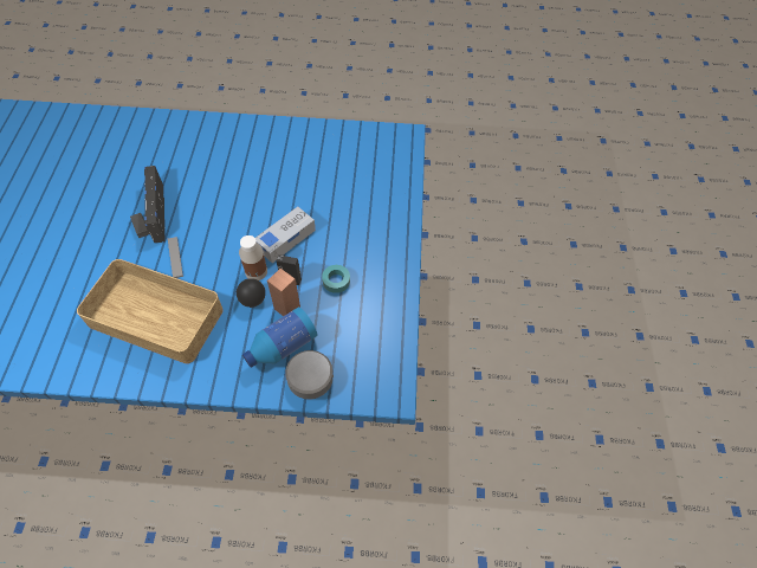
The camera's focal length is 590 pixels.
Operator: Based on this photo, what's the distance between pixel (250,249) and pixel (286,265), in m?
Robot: 0.076
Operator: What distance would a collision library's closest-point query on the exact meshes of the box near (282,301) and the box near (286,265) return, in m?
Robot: 0.033
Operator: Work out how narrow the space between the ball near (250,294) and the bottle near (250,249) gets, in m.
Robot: 0.017
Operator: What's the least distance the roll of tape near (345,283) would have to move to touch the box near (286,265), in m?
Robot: 0.043
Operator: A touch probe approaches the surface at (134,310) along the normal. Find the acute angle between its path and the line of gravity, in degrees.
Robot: 0
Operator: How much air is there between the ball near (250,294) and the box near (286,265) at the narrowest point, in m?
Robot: 0.039
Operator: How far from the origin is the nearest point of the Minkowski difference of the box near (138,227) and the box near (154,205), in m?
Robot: 0.009
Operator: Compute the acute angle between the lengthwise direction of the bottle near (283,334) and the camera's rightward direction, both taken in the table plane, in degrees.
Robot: 38
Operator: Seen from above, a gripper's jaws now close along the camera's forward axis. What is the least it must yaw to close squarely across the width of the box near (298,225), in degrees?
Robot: 46
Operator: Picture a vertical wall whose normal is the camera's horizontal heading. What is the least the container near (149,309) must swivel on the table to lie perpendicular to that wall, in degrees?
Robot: 71
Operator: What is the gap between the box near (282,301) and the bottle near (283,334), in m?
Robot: 0.009
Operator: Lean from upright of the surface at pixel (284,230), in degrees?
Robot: 90
